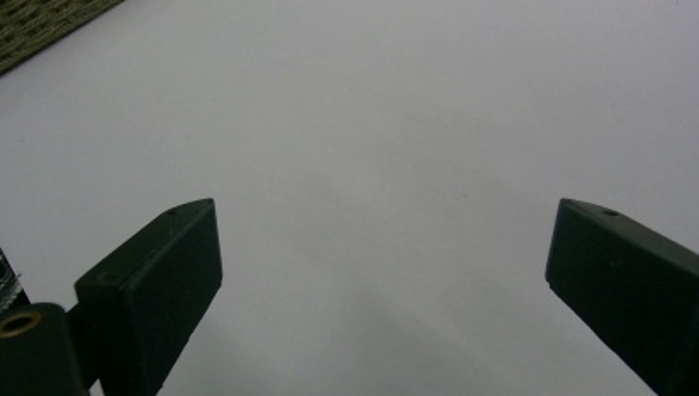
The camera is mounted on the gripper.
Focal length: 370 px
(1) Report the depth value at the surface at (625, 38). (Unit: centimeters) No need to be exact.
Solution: ~24 cm
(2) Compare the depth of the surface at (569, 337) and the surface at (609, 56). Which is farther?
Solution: the surface at (609, 56)
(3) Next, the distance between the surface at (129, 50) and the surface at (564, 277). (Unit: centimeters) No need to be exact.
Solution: ~36 cm
